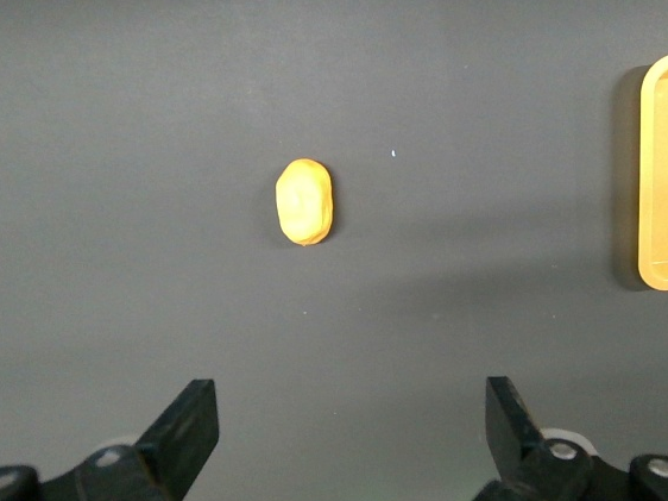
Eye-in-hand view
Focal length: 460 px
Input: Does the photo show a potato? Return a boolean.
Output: true
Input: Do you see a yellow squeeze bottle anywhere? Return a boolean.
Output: false
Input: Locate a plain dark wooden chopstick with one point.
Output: I can't spot any plain dark wooden chopstick.
